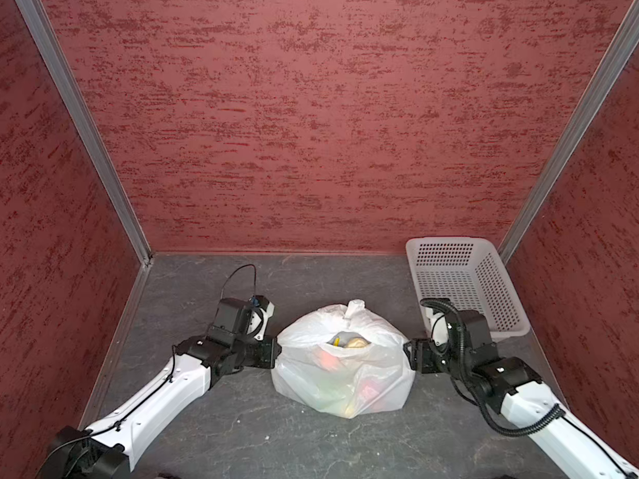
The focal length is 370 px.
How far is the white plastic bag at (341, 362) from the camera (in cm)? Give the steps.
Real size ≈ 26.5 cm
Edge pixels: (326, 306), (356, 417)
Size in pixels = √((356 − 326)² + (417 − 306)²) = 115 px
Distance = focal length × real size / size in pixels = 370 × 26.5 / 115 = 85.3 cm
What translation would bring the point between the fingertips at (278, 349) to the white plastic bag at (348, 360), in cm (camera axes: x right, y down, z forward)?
16.9, 4.0, 7.5
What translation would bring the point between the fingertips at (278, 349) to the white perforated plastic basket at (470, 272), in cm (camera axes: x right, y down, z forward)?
58.2, -19.1, 32.8
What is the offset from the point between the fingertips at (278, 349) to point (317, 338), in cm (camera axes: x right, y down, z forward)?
9.0, -2.4, 1.0
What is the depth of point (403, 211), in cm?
113.7
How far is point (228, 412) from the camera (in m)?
0.898
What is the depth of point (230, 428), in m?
0.876
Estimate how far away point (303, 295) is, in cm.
113.7
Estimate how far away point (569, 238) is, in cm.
97.9
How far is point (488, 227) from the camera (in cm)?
119.2
